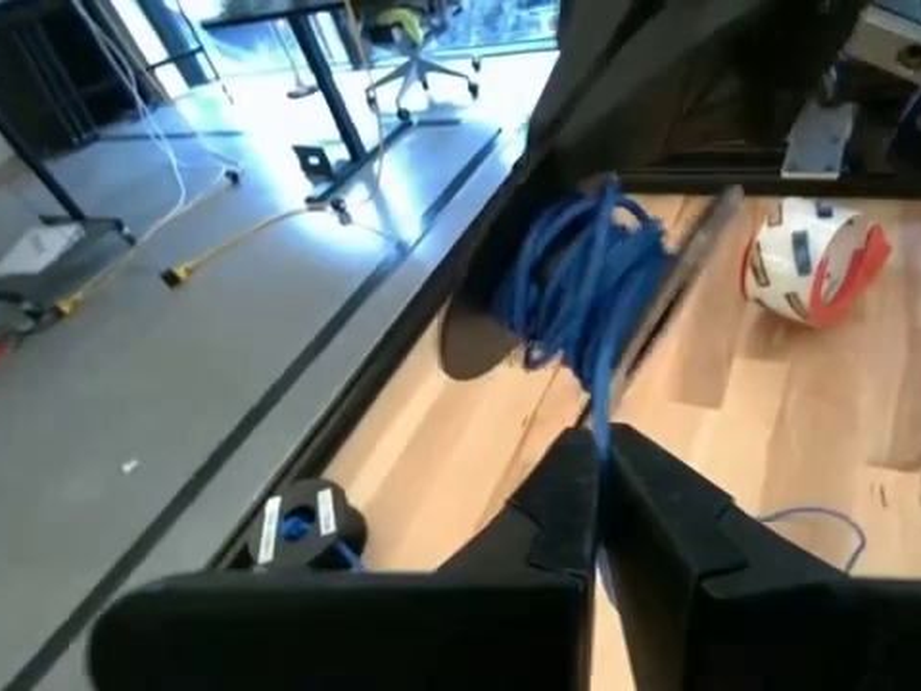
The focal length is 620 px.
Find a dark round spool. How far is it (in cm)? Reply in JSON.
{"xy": [309, 553], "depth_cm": 38.3}
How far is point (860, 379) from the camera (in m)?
0.42
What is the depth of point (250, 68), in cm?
382.1
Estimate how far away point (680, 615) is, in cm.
6.2
